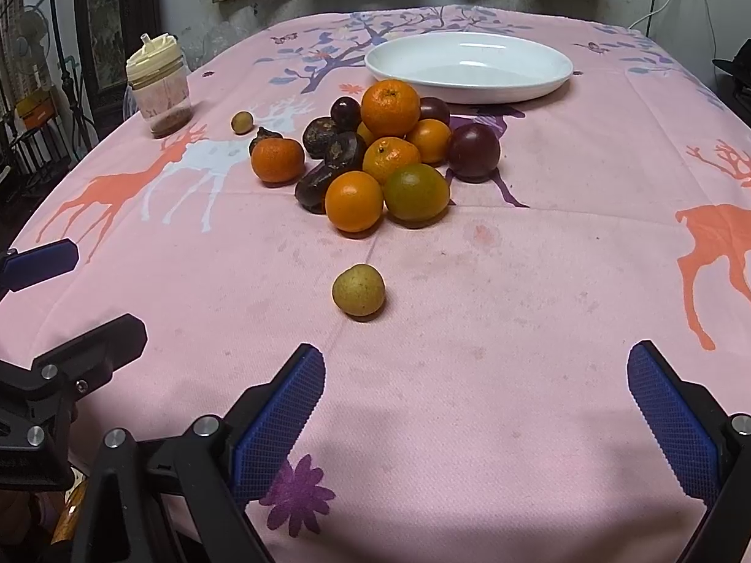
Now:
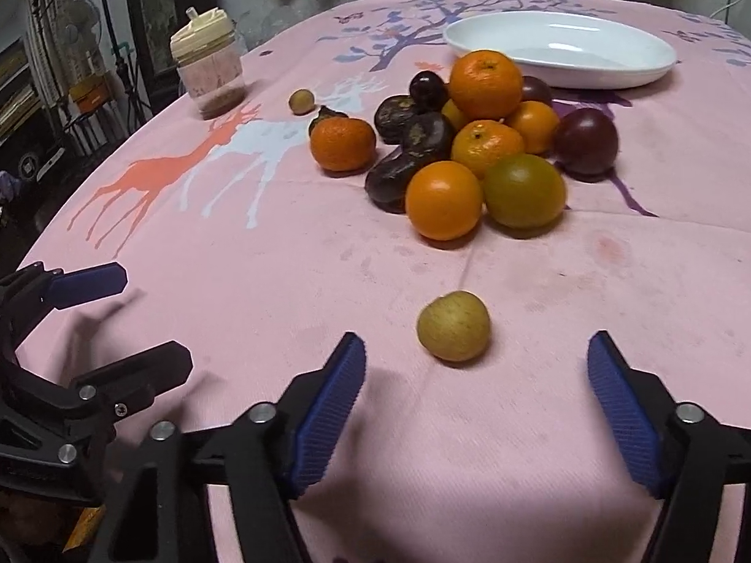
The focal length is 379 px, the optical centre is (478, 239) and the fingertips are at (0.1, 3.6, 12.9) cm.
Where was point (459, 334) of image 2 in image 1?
[360, 293]
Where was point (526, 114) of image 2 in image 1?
[423, 130]
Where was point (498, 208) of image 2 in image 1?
[395, 206]
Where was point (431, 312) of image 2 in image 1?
[341, 279]
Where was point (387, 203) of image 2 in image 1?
[312, 207]
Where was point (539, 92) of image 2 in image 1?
[437, 111]
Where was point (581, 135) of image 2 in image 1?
[465, 146]
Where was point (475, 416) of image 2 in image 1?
[373, 353]
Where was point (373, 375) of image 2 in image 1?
[303, 331]
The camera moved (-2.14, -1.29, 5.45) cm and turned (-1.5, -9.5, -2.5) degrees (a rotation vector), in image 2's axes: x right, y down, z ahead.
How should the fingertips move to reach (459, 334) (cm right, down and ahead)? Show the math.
Match in image 1: (360, 293)
Lens distortion: small
With the camera's turn undone = (360, 293) rotated by (1.5, 9.5, 2.5) degrees = (424, 277)
Shift in y = 277 − 334 = -57 px
Pixels from centre = 277 − 239 = 38 px
Depth = (focal length × move down − pixels from centre × move ahead) ÷ shift = (379 × (-1.29) − 38 × 5.45) ÷ (-57) = (-488.91 − 207.1) ÷ (-57) = -696.01 ÷ (-57) = 12.2 cm
Right of the camera = (x − centre x) × depth ÷ focal length = (459 − 478) × 12.2 ÷ 379 = -0.6 cm
Down from the camera = (y − centre y) × depth ÷ focal length = (334 − 239) × 12.2 ÷ 379 = 3.1 cm
From the fingertips = (right, down, depth) − fingertips = (-0.6, 3.1, 12.2) − (0.1, 3.6, 12.9) = (-0.7, -0.5, -0.7) cm
Between the fingers? yes
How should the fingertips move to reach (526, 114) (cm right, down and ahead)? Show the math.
Match in image 1: (423, 130)
Lens distortion: too large to triangulate
Estimated depth ≈ 22.5 cm
Right of the camera ≈ 3.0 cm
Down from the camera ≈ -7.8 cm
From the fingertips = (right, down, depth) − fingertips = (3.0, -7.8, 22.5) − (0.1, 3.6, 12.9) = (2.9, -11.4, 9.6) cm
Between the fingers? no
